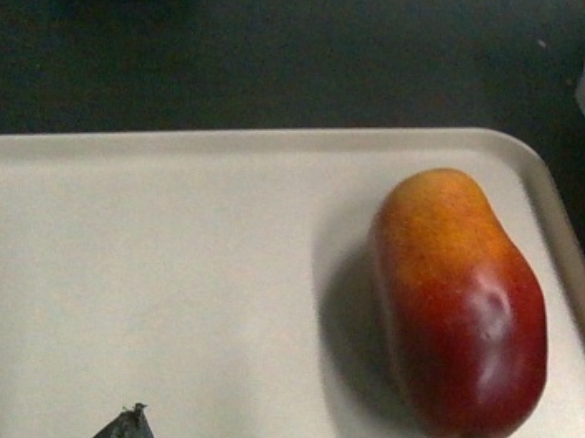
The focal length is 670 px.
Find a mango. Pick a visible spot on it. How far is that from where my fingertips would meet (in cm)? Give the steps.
Where the fingertips would meet: at (419, 435), depth ≈ 10.0 cm
Mango: at (456, 308), depth ≈ 22.1 cm
Ahead = object depth - fingertip depth = 22.1 - 10.0 = 12.1 cm
Right of the fingertips ≈ 2.3 cm
Down from the fingertips ≈ -1.5 cm
Total distance = sqrt(ahead^2 + right^2 + down^2) = sqrt(12.1^2 + 2.3^2 + (-1.5)^2) = 12.4 cm
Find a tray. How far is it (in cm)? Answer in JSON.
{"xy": [65, 291], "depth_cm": 27.8}
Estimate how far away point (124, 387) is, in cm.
25.4
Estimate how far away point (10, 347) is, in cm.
26.0
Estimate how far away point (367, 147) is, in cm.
34.1
